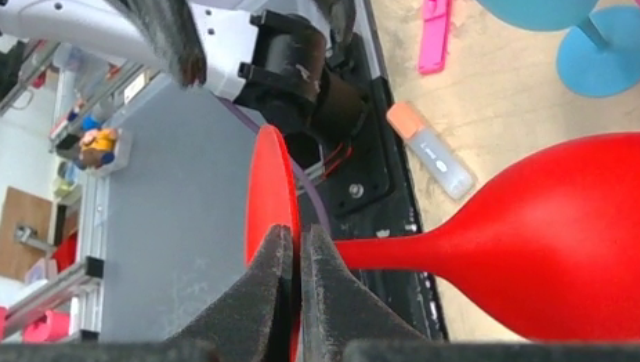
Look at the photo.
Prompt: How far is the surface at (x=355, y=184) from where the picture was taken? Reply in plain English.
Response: From the lens, the surface at (x=355, y=184) is about 57.2cm away.

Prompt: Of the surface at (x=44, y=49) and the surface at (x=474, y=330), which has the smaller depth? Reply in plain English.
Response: Checking the surface at (x=44, y=49) against the surface at (x=474, y=330), the one with less depth is the surface at (x=474, y=330).

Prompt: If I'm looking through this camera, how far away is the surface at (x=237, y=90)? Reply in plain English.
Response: In this image, the depth of the surface at (x=237, y=90) is roughly 50.3cm.

